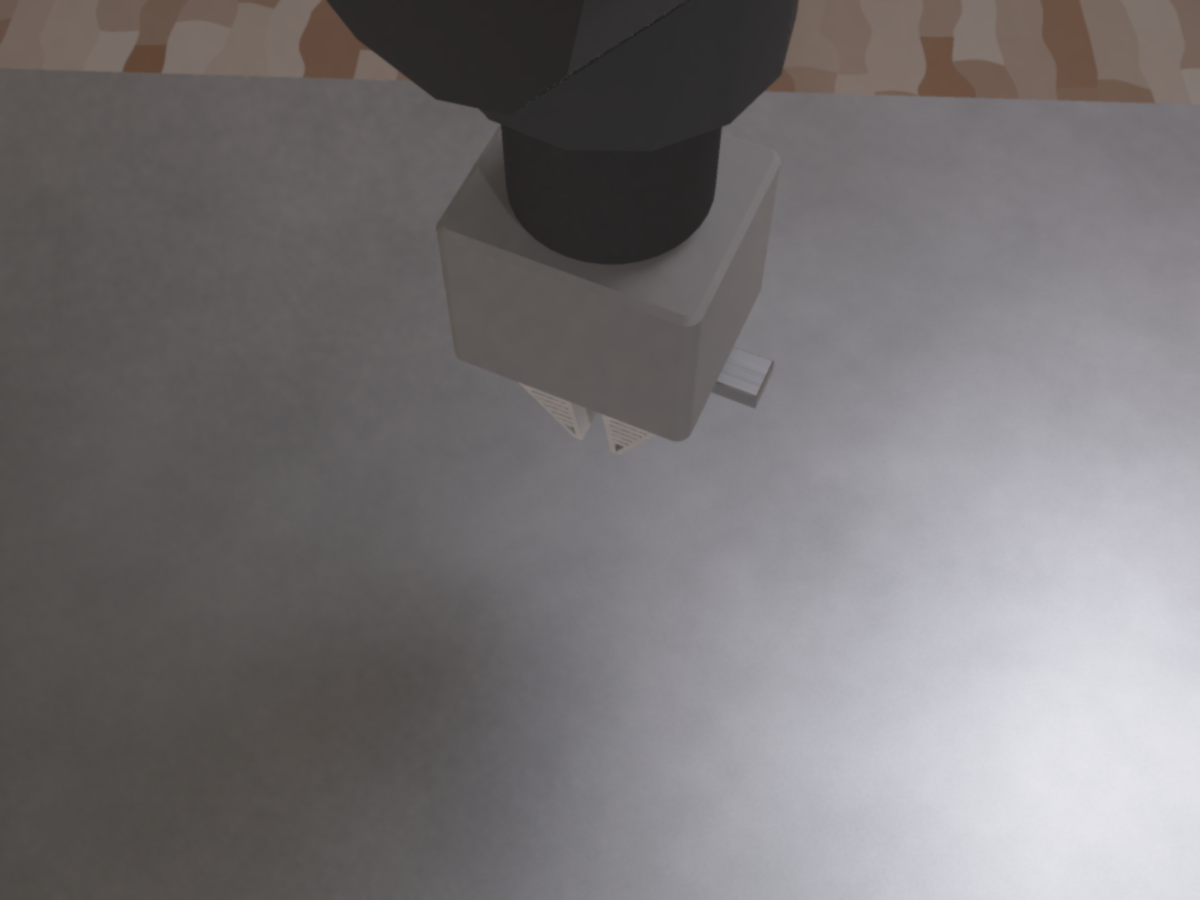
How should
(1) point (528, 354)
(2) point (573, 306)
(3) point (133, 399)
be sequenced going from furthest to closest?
(3) point (133, 399)
(1) point (528, 354)
(2) point (573, 306)

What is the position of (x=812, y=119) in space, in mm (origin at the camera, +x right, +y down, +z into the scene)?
(91, -141, 646)

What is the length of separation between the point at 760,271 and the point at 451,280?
8.4cm

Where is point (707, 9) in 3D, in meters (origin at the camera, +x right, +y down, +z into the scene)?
(0.019, -0.078, 0.266)

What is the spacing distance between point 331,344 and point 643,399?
0.749 feet

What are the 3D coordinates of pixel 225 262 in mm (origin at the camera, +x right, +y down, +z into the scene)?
(-148, -74, 595)

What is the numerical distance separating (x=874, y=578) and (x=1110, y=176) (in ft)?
0.747

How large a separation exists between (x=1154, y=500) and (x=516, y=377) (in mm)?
262

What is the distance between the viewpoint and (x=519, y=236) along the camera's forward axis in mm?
351

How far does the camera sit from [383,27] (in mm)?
262

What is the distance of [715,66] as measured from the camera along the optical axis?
0.917ft

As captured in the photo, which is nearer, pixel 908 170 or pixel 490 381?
pixel 490 381

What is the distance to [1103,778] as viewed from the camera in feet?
1.548

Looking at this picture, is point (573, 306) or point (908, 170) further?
point (908, 170)

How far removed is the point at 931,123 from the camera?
645 mm

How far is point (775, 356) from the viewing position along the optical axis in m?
0.570

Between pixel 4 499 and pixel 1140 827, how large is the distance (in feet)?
1.289

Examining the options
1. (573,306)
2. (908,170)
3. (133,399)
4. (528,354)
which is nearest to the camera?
(573,306)

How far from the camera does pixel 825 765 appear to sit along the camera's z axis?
1.554ft

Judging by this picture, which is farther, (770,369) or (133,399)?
(133,399)

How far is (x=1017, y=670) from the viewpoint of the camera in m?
0.494

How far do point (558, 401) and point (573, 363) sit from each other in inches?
1.95

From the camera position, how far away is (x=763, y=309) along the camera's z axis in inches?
22.96
